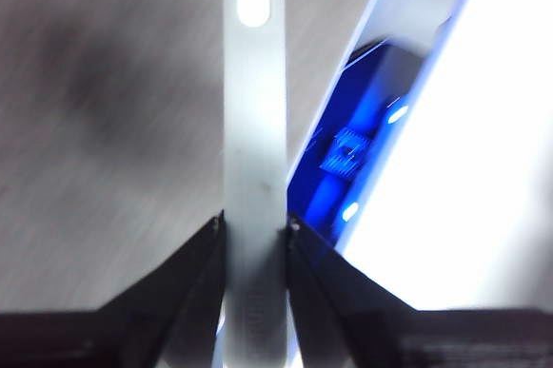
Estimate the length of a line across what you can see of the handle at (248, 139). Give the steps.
Physical size ≈ 1.7 cm
Endpoints: (224, 139), (286, 139)
Apparent size = 286 - 224 = 62 px
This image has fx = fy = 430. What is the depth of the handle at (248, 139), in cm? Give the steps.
Distance from the camera = focal length * physical size / apparent size = 430 * 1.7 / 62 = 11.8 cm
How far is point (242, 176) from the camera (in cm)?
11.7
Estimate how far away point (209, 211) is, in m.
0.264
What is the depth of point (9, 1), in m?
0.262
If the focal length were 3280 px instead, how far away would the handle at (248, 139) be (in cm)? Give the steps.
Distance from the camera = focal length * physical size / apparent size = 3280 * 1.7 / 62 = 89.9 cm
